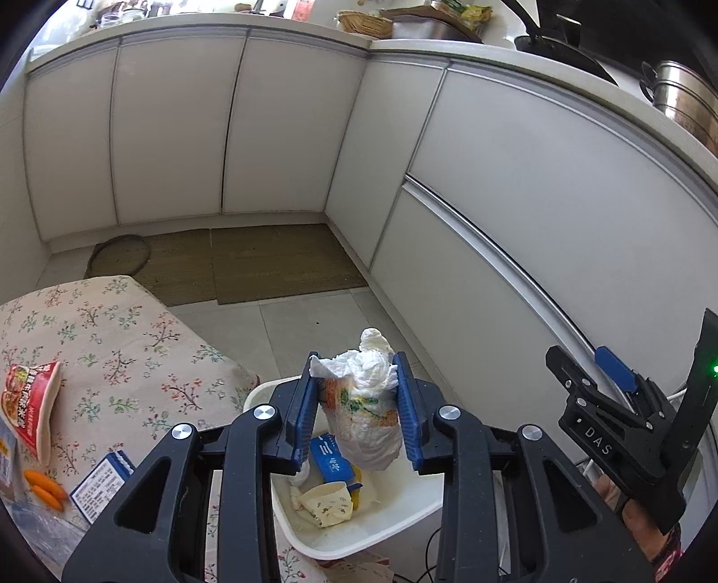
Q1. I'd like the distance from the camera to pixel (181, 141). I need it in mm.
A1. 615 mm

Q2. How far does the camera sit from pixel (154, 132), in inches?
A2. 21.5 in

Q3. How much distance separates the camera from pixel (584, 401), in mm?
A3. 114 mm

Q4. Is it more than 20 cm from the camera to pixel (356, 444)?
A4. no

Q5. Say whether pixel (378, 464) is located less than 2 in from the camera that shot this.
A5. no

